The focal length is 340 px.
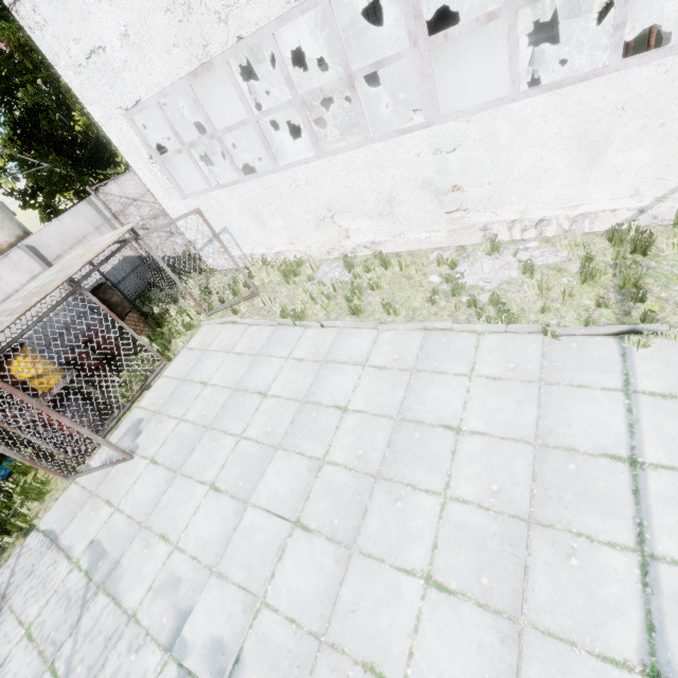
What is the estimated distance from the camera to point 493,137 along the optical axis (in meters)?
6.24

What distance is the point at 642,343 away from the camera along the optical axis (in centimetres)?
482

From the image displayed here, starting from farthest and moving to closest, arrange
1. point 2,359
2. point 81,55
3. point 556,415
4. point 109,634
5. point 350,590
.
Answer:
1. point 81,55
2. point 2,359
3. point 109,634
4. point 556,415
5. point 350,590

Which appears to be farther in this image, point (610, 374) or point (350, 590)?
point (610, 374)

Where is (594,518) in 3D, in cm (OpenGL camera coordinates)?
(287, -202, -381)

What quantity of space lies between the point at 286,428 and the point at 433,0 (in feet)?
37.1

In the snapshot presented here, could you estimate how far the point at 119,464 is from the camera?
24.8 ft

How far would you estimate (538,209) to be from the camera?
6871 mm

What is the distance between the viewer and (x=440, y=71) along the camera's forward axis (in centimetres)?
995

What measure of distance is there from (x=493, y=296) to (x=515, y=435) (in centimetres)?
268

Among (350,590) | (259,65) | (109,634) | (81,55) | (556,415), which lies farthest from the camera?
(259,65)

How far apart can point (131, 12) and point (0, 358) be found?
7.84 m

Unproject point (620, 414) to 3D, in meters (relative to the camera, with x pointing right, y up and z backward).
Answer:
(3.66, -0.98, -4.41)

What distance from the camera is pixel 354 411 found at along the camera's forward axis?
19.9 ft

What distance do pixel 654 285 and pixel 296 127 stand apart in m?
16.3

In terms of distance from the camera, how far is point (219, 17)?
256 inches

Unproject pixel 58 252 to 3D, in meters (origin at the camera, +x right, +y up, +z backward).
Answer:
(-9.91, 3.05, -11.98)

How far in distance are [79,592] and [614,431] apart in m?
8.57

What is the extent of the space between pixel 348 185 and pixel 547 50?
6375 millimetres

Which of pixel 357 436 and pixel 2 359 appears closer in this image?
pixel 357 436

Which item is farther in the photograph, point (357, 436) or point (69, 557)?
point (69, 557)

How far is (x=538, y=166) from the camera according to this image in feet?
20.7

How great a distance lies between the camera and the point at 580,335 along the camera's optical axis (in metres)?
5.36
